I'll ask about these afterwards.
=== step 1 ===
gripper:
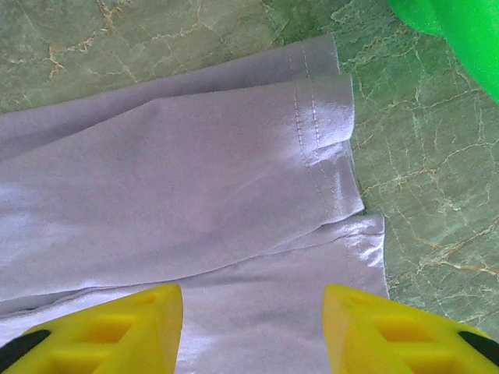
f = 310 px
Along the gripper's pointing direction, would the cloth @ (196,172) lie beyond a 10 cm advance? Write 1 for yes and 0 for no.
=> 0
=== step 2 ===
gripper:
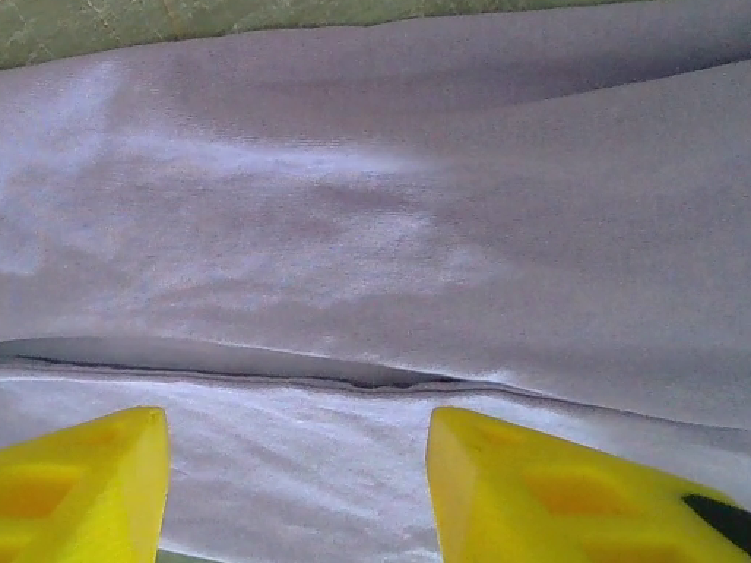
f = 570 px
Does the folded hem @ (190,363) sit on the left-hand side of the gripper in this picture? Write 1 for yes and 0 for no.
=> 1
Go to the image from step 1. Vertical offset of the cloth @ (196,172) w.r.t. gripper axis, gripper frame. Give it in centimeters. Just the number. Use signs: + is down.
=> -0.9
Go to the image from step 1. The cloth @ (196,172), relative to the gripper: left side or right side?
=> left
